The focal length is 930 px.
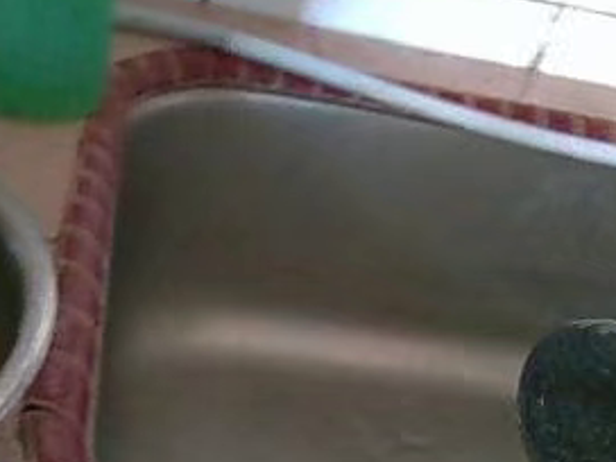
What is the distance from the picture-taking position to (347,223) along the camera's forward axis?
1.521 ft

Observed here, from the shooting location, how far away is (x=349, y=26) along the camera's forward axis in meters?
0.510

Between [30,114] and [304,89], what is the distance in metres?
0.156

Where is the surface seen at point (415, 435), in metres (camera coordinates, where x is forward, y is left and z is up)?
(0.474, -0.054, -0.106)

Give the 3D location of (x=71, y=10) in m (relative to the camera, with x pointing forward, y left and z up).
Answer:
(0.304, 0.080, 0.075)

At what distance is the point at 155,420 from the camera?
0.415 m

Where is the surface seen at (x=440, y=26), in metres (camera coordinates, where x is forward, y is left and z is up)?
(0.518, -0.070, 0.111)

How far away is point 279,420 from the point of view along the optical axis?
0.452 meters

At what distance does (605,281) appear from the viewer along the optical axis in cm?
50.4

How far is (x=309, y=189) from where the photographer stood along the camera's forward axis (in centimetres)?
45.1

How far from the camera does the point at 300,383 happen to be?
0.476m

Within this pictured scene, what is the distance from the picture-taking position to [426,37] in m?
0.519

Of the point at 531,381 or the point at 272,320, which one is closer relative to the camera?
the point at 531,381

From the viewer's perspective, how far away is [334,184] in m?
0.452

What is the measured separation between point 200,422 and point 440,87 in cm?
20.4

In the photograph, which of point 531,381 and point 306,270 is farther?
point 306,270

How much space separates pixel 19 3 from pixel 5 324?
0.153 meters

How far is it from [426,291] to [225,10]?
0.601 feet

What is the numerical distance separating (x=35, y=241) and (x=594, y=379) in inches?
5.41

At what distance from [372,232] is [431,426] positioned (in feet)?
0.353
